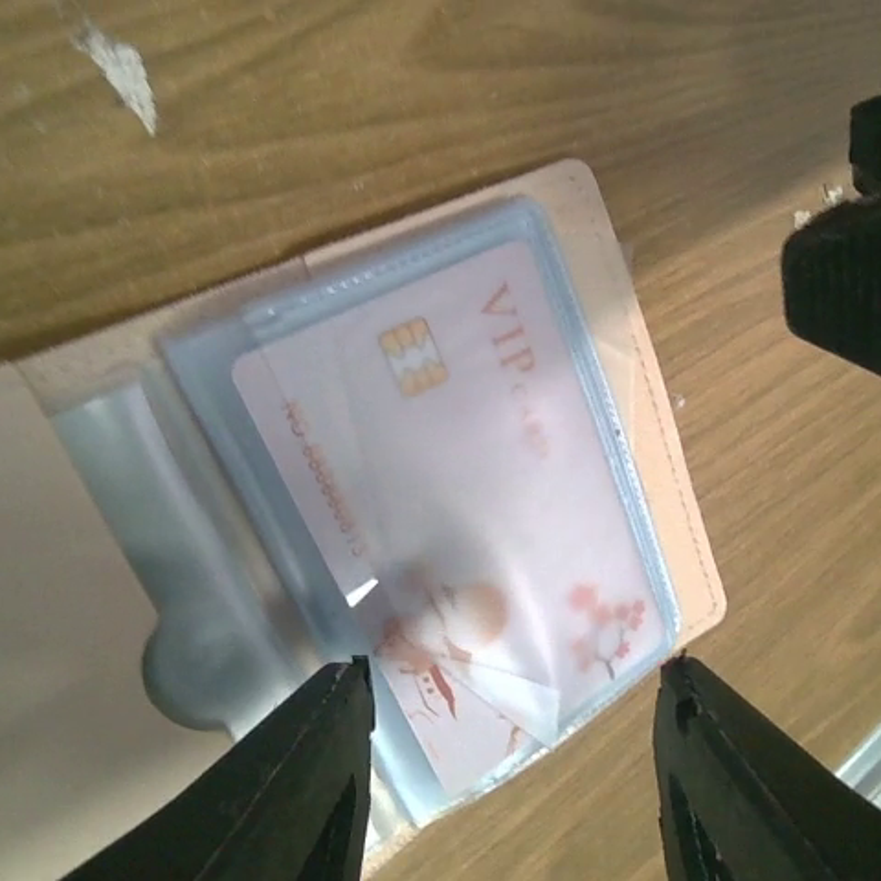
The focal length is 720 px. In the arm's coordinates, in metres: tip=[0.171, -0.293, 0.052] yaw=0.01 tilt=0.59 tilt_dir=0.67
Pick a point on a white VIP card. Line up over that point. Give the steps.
White VIP card: at (426, 423)
Where the gripper would land: (419, 628)
Gap right in the picture ≈ 0.002 m
Gap up in the picture ≈ 0.036 m
Picture right, in the arm's axes = (cos(yaw), sin(yaw)) = (cos(0.01), sin(0.01)) = (1.000, 0.010)
Picture up, in the arm's axes = (-sin(yaw), cos(yaw)) = (-0.010, 1.000)
Move = gap right * picture right + gap up * picture up = 0.002 * (1.000, 0.010) + 0.036 * (-0.010, 1.000) = (0.002, 0.036) m
New position = tip + move = (0.171, -0.293) + (0.002, 0.036) = (0.173, -0.257) m
Length of the move = sqrt(0.002^2 + 0.036^2) = 0.036 m
Lined up before the move (within 0.02 m)? 0.036 >= 0.02, so no
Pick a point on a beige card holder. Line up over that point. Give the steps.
Beige card holder: at (52, 753)
Where the gripper would land: (419, 628)
Gap right in the picture ≈ -0.056 m
Gap up in the picture ≈ -0.012 m
Picture right, in the arm's axes = (cos(yaw), sin(yaw)) = (cos(0.01), sin(0.01)) = (1.000, 0.010)
Picture up, in the arm's axes = (-sin(yaw), cos(yaw)) = (-0.010, 1.000)
Move = gap right * picture right + gap up * picture up = -0.056 * (1.000, 0.010) + (-0.012) * (-0.010, 1.000) = (-0.056, -0.013) m
New position = tip + move = (0.171, -0.293) + (-0.056, -0.013) = (0.115, -0.306) m
Length of the move = sqrt((-0.056)^2 + (-0.013)^2) = 0.057 m
Lined up before the move (within 0.02 m)? 0.057 >= 0.02, so no
